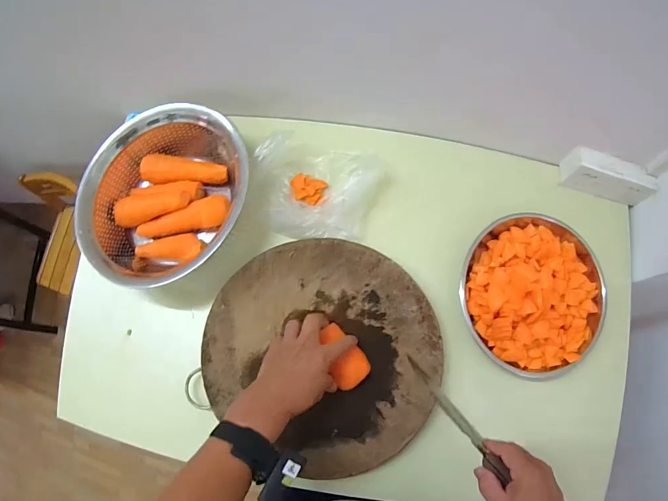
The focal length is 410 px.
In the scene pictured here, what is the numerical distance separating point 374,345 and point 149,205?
1.304 ft

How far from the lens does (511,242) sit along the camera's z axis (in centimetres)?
57.1

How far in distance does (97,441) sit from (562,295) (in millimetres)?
1416

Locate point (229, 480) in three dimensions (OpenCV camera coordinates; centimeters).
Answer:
(-10.1, 21.0, 32.8)

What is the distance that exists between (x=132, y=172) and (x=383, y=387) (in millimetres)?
530

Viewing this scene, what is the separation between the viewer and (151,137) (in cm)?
62.1

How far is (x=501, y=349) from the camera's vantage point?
1.764ft

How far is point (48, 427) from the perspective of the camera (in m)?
1.180

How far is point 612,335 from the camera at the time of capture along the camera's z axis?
538 mm

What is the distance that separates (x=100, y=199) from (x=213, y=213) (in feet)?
0.665

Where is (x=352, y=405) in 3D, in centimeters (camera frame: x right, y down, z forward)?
(2.3, 20.6, 51.6)

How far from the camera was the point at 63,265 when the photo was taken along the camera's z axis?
3.569ft

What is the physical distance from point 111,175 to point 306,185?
1.067 feet

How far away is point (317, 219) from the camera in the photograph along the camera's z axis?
58.6 cm

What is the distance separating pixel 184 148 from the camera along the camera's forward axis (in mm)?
645

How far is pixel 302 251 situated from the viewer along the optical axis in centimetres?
57.0

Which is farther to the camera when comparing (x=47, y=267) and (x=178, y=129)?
(x=47, y=267)

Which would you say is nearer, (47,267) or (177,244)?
(177,244)

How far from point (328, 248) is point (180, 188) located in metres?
0.247

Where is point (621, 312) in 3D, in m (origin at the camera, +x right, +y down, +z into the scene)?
(0.476, 0.090, 0.555)
